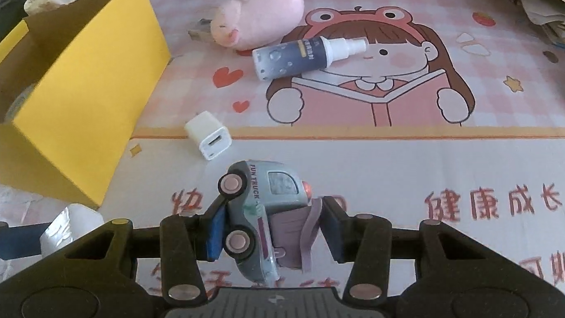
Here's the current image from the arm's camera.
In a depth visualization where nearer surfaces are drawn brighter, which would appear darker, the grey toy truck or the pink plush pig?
The pink plush pig.
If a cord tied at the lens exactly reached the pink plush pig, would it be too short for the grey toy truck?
No.
